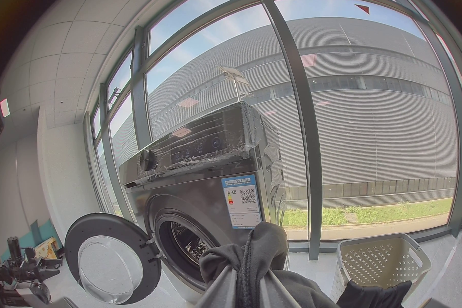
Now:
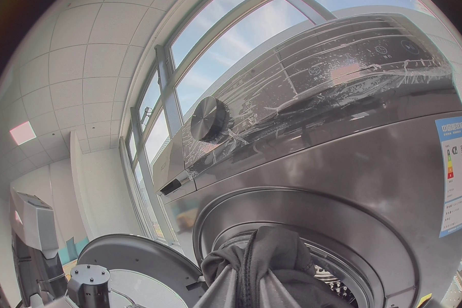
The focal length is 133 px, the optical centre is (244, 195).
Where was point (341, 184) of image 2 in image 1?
[187, 198]
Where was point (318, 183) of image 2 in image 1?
[181, 196]
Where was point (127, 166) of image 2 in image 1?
[90, 142]
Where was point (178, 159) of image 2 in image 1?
[135, 172]
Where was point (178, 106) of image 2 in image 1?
[145, 92]
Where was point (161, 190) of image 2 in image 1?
[125, 185]
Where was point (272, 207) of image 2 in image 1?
[172, 202]
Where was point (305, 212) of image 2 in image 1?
[182, 206]
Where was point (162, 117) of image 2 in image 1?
[129, 100]
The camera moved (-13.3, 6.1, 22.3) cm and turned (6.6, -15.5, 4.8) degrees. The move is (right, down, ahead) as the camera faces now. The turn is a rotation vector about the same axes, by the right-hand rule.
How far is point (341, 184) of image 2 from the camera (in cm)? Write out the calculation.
Same point in image 1: (187, 198)
Lens distortion: too large to triangulate
Estimated depth ~ 10.2 cm
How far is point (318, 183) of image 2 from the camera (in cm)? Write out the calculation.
Same point in image 1: (181, 196)
Lens distortion: too large to triangulate
Estimated depth ~ 11.3 cm
